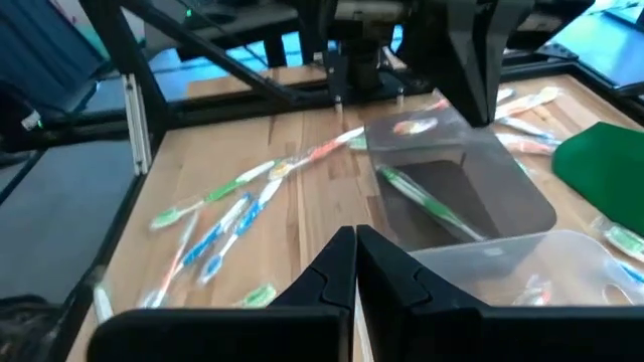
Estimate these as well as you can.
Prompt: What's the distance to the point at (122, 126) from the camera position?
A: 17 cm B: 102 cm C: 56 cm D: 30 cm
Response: C: 56 cm

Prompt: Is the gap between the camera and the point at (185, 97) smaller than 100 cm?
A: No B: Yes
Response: B: Yes

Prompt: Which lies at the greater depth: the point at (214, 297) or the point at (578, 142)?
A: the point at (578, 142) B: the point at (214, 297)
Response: A: the point at (578, 142)

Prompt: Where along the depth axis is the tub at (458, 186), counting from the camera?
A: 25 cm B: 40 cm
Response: B: 40 cm

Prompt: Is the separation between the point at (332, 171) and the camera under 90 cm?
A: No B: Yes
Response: B: Yes

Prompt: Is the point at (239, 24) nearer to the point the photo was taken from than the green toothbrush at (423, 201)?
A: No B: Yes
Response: A: No

